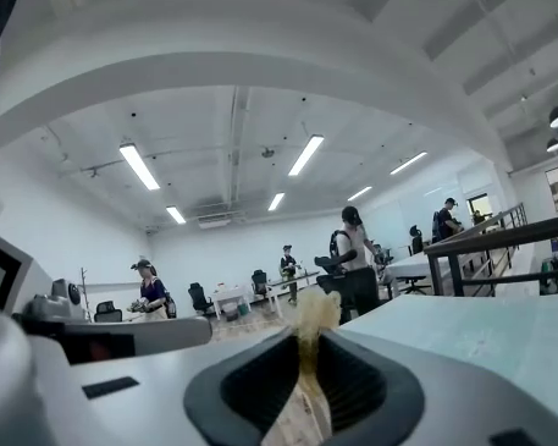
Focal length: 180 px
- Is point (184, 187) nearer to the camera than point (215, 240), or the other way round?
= point (184, 187)
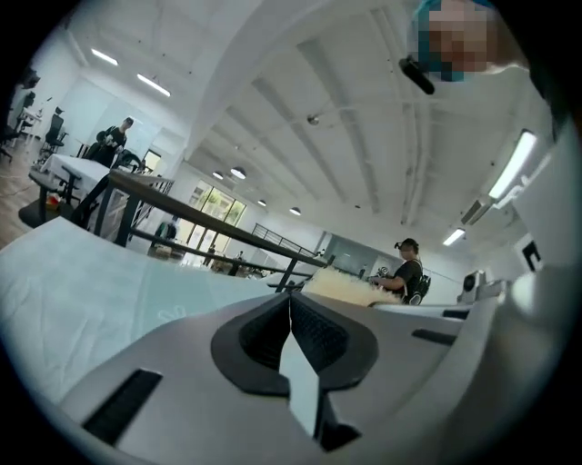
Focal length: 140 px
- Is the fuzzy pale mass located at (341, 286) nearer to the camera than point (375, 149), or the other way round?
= fuzzy pale mass located at (341, 286)
